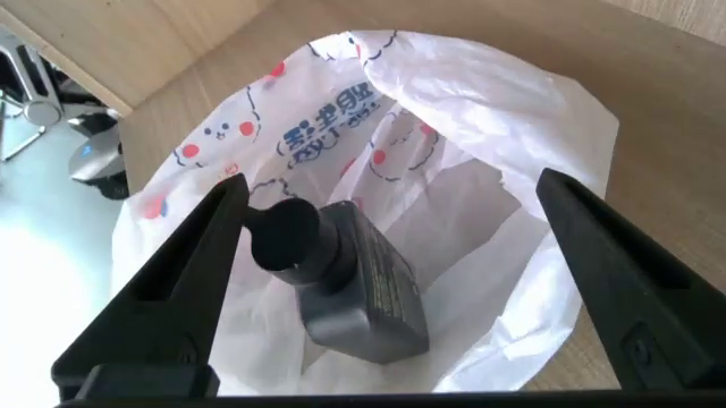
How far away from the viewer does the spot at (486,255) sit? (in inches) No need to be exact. 8 in
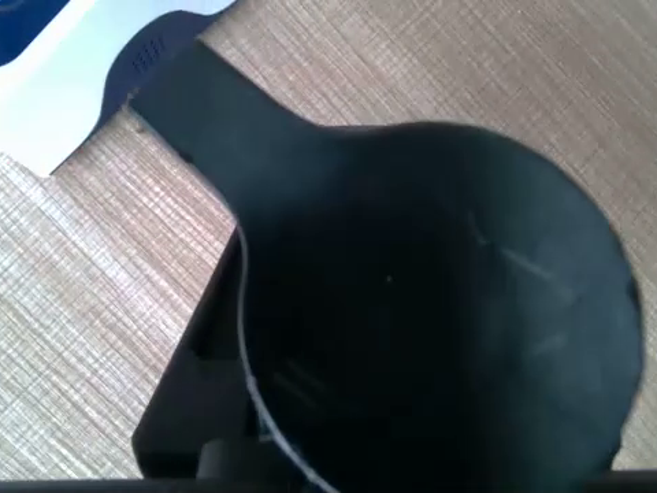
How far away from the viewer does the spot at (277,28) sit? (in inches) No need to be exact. 7 in
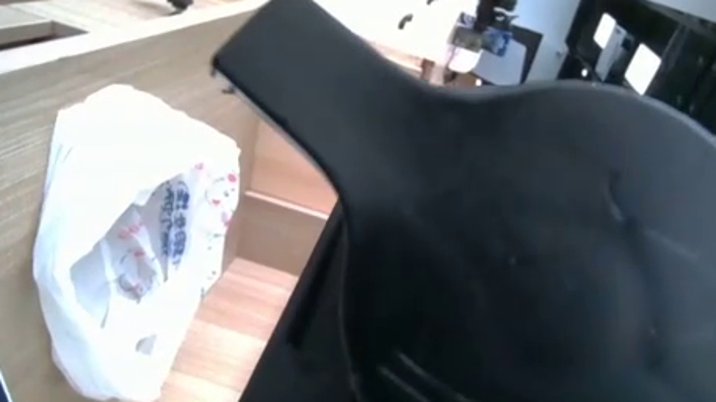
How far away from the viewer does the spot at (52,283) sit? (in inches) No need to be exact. 16 in
